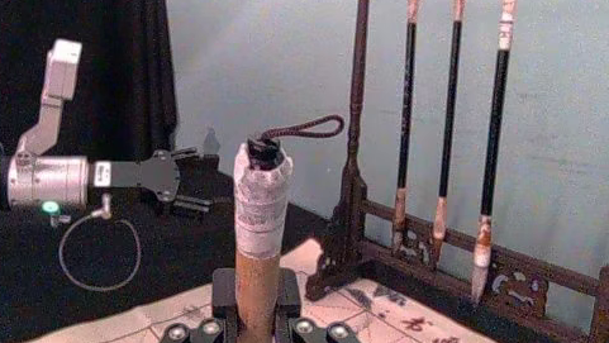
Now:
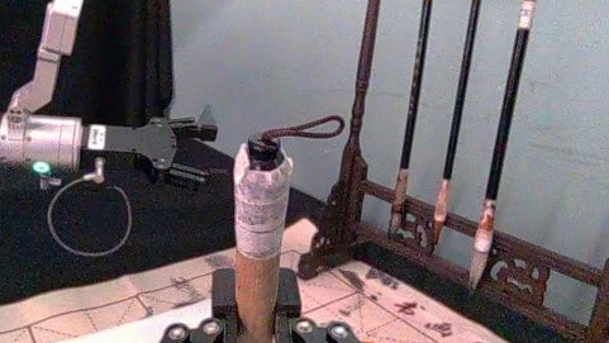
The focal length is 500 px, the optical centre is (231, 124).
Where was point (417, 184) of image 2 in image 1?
[415, 202]
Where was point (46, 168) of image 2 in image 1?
[55, 208]
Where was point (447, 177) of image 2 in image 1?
[443, 195]
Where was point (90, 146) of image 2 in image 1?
[96, 183]
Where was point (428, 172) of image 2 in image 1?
[424, 191]
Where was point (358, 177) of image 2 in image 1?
[359, 198]
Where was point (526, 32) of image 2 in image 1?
[506, 52]
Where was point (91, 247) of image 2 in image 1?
[103, 281]
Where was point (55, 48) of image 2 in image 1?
[57, 94]
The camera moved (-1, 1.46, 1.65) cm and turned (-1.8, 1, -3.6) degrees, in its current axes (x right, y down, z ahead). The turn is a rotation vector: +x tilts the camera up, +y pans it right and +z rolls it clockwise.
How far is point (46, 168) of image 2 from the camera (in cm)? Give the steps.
In image 1: (55, 208)
Lens distortion: small
Corrected for the turn = (55, 208) rotated by (1.8, -1, 3.6) degrees = (41, 181)
Shift in y = 181 - 168 = 13 px
Pixels from centre = 181 - 124 = 57 px
Depth = (focal length × move down - pixels from centre × move ahead) / shift = (500 × 1.46 - 57 × 1.65) / 13 = (730 - 94.05) / 13 = 635.95 / 13 = 48.9 cm
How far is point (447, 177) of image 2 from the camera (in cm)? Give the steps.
In image 1: (443, 195)
Lens distortion: small
Corrected for the turn = (443, 195) rotated by (1.8, -1, 3.6) degrees = (428, 191)
Shift in x = 428 - 447 = -19 px
Pixels from centre = 428 - 231 = 197 px
Depth = (focal length × move right - pixels from centre × move ahead) / shift = (500 × (-1) - 197 × 1.65) / (-19) = (-500 - 325.05) / (-19) = -825.05 / (-19) = 43.4 cm
